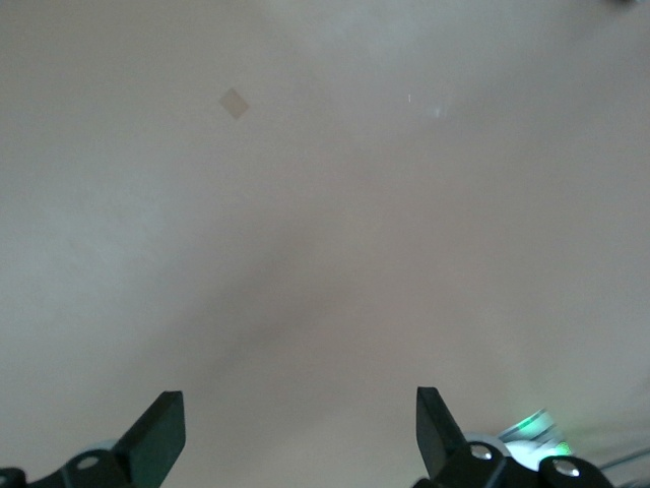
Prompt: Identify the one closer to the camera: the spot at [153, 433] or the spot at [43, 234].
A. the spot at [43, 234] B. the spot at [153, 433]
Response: B. the spot at [153, 433]

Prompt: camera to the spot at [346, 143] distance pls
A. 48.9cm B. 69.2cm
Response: A. 48.9cm

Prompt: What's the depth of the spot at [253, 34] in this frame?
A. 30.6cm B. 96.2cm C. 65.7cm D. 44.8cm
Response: D. 44.8cm

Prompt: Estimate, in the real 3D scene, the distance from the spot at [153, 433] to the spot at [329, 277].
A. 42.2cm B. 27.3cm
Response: A. 42.2cm

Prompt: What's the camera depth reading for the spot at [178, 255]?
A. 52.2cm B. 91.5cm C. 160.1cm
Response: A. 52.2cm

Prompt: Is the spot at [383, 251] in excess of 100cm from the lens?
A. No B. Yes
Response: A. No

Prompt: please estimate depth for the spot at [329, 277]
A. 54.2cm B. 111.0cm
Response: A. 54.2cm

